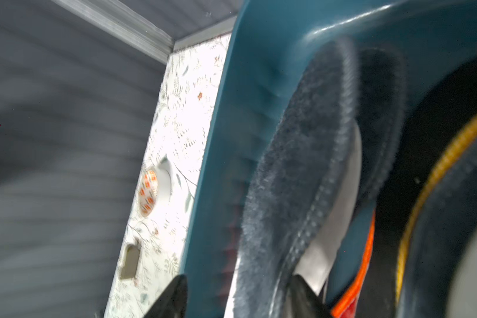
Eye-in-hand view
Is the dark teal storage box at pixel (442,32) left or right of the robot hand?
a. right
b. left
a.

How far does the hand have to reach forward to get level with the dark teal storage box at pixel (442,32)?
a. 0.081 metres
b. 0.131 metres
a.

